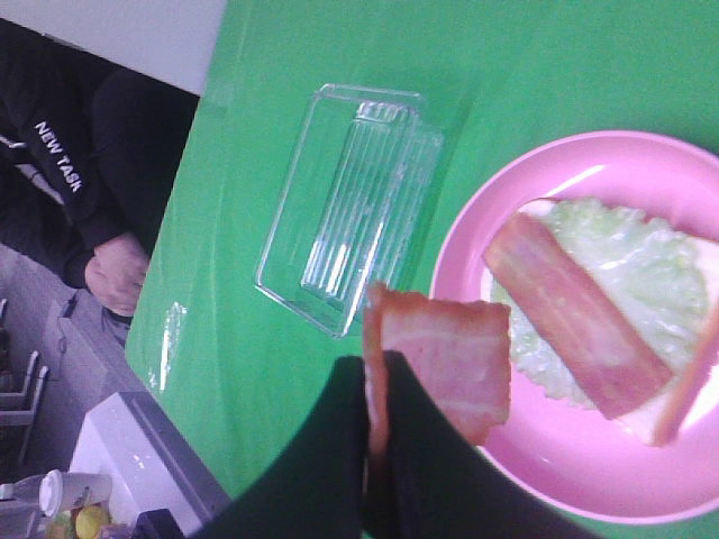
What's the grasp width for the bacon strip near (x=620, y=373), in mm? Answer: about 41 millimetres
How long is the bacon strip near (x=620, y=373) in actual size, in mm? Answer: about 124 millimetres
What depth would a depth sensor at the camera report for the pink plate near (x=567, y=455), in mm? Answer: about 318 millimetres
